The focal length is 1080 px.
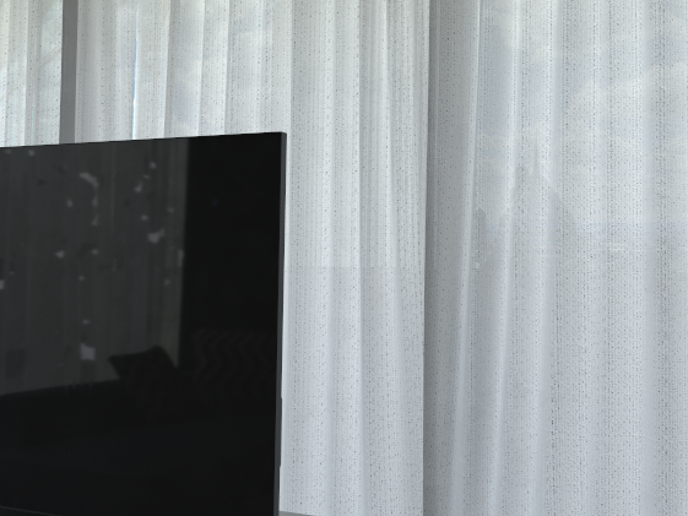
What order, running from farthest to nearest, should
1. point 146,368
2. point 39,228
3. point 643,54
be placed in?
point 643,54 → point 39,228 → point 146,368

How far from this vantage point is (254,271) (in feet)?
5.97

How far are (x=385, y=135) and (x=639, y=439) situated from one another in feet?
3.69

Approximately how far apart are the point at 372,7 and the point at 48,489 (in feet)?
5.91

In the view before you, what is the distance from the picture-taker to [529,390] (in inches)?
118

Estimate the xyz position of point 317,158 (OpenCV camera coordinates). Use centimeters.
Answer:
(-8, -31, 334)

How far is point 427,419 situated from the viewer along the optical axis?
3103 millimetres

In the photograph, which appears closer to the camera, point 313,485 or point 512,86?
point 512,86

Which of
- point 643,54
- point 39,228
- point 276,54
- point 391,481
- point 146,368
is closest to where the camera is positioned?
point 146,368

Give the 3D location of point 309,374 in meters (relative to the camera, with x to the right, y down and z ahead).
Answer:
(-0.10, 0.35, 3.32)

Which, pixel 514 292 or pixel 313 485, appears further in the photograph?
pixel 313 485

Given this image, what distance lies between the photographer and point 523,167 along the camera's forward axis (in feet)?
9.76

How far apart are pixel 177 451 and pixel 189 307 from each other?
249 mm

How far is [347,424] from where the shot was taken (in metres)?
3.26

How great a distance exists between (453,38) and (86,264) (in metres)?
1.50

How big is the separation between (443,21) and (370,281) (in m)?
0.78

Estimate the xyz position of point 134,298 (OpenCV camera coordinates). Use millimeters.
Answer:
(-375, 72, 1935)

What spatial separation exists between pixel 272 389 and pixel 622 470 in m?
1.40

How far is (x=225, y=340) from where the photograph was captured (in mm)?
1843

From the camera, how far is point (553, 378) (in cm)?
290

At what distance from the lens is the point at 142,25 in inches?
144

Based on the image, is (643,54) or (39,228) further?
(643,54)

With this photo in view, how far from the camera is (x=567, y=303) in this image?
2901mm
